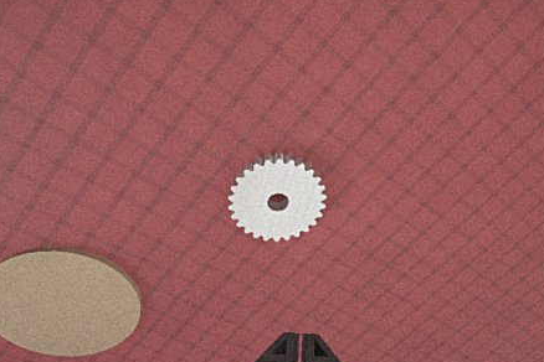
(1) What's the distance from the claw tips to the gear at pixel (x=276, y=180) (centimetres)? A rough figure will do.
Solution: The distance separating the gear at pixel (x=276, y=180) from the fingertips is 9 centimetres.
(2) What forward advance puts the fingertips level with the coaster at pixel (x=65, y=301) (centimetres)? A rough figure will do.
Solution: The forward distance from the fingertips along the gripper's pointing direction to the coaster at pixel (x=65, y=301) is 9 centimetres.
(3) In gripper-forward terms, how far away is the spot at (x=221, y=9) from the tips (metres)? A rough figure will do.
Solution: The remaining forward travel before the fingers are even with the spot at (x=221, y=9) is 0.08 metres.
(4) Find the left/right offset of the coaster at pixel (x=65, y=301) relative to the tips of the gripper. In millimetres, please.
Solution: Measured sideways from the fingers, the position of the coaster at pixel (x=65, y=301) is 151 millimetres to the left.
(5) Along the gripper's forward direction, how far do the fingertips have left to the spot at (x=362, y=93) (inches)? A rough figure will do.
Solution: The gripper's remaining advance to be level with the spot at (x=362, y=93) is 4 inches.
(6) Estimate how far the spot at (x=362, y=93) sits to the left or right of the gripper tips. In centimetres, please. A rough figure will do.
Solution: The side-to-side move that centers the gripper on the spot at (x=362, y=93) is 3 centimetres to the right.
